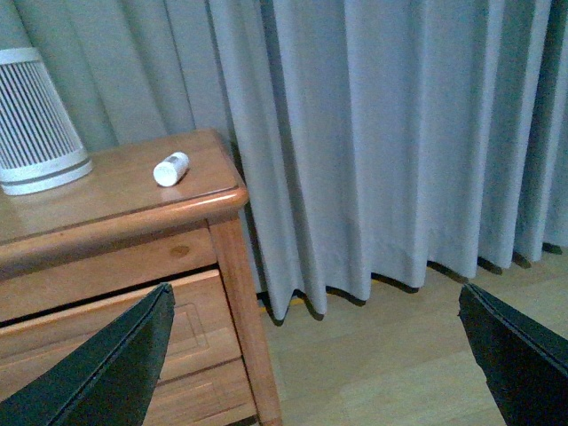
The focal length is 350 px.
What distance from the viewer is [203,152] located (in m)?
0.59

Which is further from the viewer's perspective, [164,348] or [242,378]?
[242,378]

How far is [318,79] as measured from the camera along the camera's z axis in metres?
0.71

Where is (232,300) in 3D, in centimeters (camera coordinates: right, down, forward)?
(-7.0, 11.2, 47.6)

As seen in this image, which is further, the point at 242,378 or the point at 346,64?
the point at 346,64

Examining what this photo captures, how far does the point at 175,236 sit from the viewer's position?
41.4 centimetres

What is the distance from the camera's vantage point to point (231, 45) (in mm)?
617

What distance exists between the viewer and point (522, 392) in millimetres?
78

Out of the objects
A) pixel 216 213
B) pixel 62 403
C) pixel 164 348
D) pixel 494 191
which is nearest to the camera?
pixel 62 403

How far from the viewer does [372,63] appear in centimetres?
69.0

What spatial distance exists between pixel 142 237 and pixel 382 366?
610 mm

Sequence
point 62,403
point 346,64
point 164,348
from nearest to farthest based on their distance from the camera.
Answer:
point 62,403
point 164,348
point 346,64

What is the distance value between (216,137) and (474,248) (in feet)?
2.29

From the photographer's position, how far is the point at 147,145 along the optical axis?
69.0cm

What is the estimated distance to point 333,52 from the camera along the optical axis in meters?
0.68

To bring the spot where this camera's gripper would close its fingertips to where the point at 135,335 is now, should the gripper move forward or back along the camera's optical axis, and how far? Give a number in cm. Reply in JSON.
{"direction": "back", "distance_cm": 2.2}

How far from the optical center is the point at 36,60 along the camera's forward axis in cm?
49.8

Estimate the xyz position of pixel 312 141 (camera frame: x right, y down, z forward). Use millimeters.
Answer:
(60, -160, 747)

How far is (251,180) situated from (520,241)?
0.77 metres

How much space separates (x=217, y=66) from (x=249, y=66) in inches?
2.73

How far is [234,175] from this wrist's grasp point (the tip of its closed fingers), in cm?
37.0

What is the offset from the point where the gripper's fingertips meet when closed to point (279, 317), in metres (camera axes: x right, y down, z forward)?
(-0.021, 0.232, 0.797)

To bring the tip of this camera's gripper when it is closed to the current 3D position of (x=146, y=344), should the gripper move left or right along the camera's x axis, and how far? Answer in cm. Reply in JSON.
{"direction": "left", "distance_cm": 4.1}

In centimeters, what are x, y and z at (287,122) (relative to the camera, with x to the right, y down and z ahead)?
(0.7, -18.9, 70.8)

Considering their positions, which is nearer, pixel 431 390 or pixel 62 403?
pixel 62 403

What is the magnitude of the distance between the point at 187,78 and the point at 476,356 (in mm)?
706

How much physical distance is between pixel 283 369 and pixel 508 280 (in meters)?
0.67
